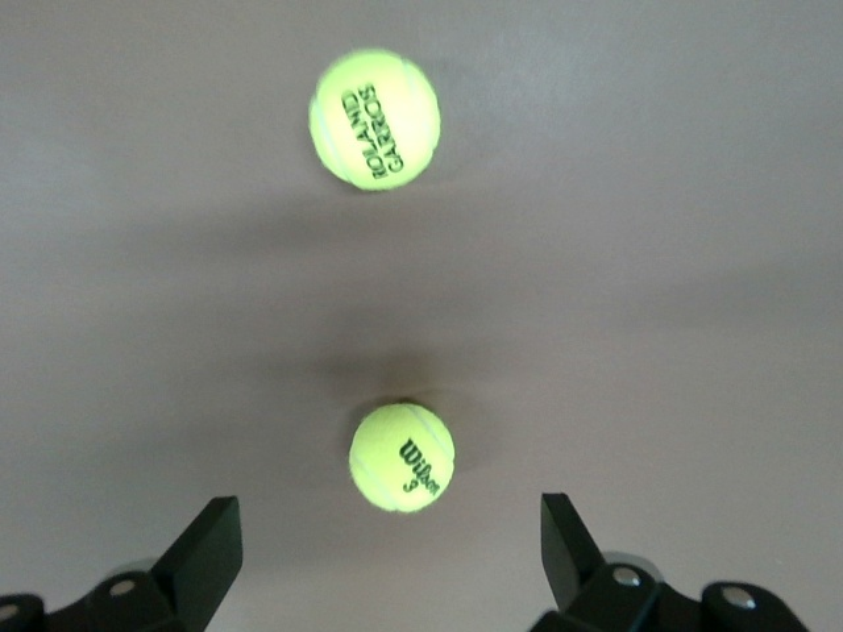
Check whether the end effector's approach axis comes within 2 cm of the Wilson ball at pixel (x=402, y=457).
no
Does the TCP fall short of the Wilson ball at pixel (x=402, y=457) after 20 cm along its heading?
no
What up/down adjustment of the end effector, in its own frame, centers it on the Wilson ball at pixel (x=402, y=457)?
down 3.8 cm
